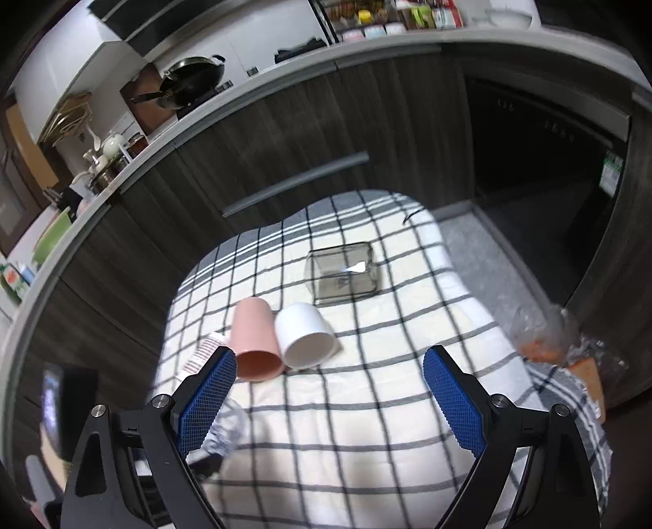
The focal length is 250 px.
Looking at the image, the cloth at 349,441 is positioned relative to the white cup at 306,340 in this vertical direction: down.
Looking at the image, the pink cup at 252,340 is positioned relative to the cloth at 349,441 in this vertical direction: up.
